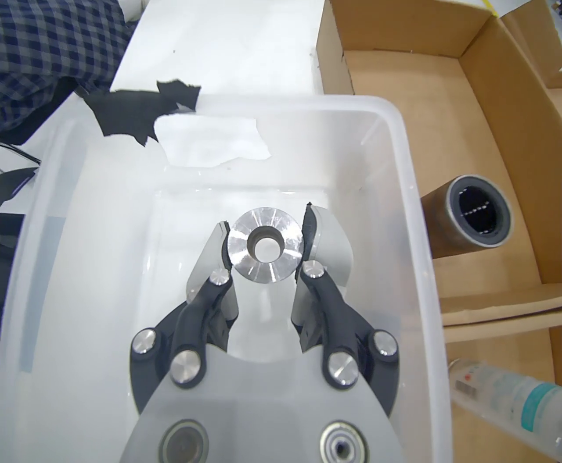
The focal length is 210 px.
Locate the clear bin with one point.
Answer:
(404, 185)

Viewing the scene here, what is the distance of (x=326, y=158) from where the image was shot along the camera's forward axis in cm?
15.9

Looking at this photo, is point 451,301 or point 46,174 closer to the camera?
point 46,174

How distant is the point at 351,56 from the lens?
251 mm

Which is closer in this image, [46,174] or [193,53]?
[46,174]

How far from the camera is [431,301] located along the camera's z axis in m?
0.088

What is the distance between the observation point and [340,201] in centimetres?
18.5

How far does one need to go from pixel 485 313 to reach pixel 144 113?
233 mm

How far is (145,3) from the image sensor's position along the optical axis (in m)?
0.366

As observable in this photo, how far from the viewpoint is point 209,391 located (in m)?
0.053

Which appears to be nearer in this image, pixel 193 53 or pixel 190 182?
pixel 190 182

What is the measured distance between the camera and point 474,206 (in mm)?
135

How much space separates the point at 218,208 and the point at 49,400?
209 millimetres

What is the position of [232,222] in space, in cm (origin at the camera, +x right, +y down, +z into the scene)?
(-3.6, -0.3, 19.8)

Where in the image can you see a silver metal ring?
[281, 263]

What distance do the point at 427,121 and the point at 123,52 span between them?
1.550ft

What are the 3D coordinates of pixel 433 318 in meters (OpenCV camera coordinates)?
(0.071, 0.040, 0.086)

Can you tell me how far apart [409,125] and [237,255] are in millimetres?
246

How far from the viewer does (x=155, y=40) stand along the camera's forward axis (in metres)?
0.266
